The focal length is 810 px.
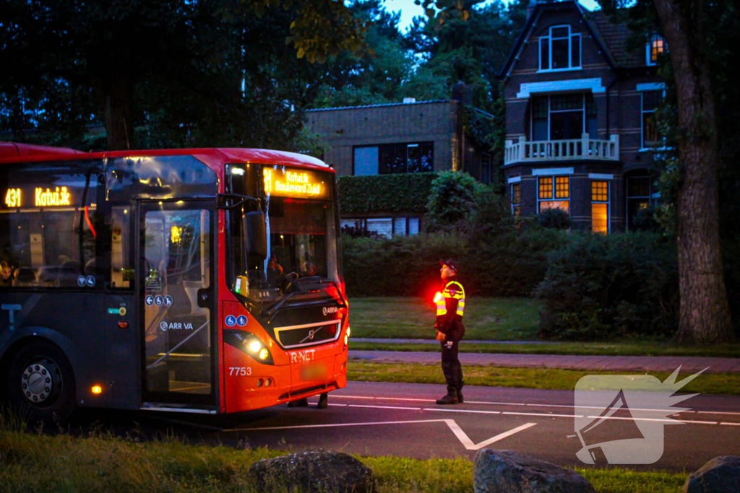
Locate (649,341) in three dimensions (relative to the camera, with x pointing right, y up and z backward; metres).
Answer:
(6.13, -2.09, -17.73)

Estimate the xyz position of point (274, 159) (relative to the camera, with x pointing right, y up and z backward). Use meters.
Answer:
(-1.13, 1.03, -9.62)

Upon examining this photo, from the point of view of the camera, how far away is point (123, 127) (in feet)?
67.3

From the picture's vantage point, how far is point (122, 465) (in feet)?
22.0

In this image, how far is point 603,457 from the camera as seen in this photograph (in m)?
8.03

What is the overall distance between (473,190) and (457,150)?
5.68 metres

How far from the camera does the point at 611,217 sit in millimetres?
35656

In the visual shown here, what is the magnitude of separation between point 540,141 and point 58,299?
29211 millimetres

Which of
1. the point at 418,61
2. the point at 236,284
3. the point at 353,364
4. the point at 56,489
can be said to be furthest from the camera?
the point at 418,61

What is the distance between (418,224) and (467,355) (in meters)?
23.5

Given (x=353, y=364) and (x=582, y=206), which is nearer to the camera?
(x=353, y=364)

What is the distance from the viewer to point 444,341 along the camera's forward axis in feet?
36.6

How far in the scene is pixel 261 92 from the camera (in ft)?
75.6

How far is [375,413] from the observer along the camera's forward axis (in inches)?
417

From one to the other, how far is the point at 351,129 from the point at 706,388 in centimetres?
3118

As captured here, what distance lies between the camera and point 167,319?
9375 millimetres

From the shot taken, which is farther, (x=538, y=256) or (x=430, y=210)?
(x=430, y=210)

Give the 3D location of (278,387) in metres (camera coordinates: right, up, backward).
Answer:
(-1.05, -1.61, -9.24)

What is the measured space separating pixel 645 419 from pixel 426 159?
3121 centimetres

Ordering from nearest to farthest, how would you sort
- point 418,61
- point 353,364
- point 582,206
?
point 353,364, point 582,206, point 418,61

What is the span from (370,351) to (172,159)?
375 inches

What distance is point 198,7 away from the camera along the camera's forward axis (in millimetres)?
18859
